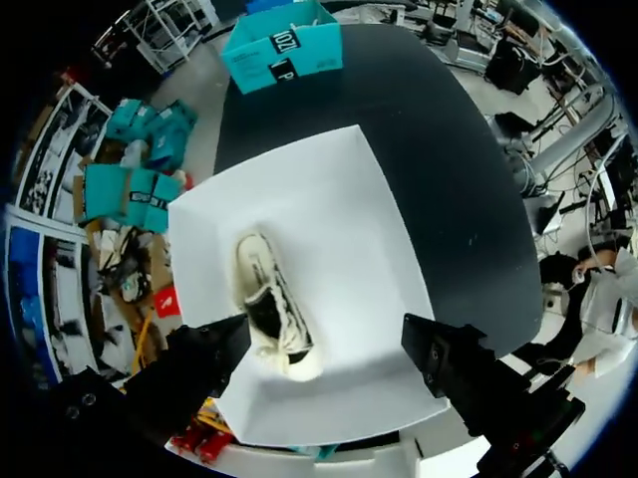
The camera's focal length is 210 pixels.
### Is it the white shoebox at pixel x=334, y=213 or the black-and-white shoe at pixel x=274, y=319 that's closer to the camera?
black-and-white shoe

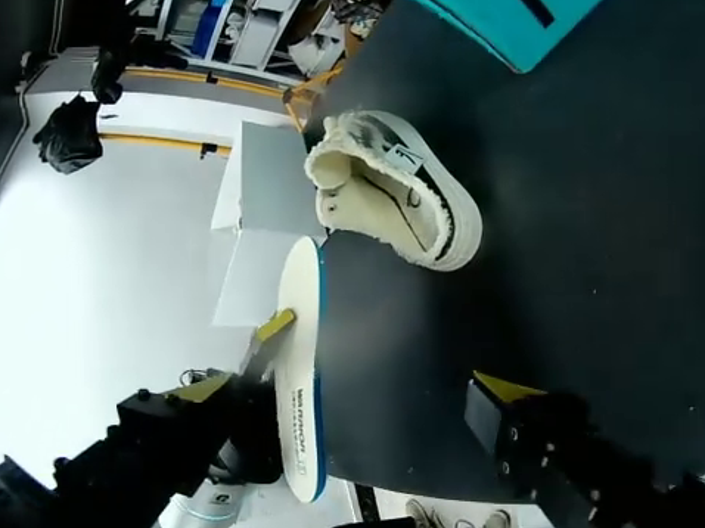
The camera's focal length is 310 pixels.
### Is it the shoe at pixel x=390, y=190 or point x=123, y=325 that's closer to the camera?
shoe at pixel x=390, y=190

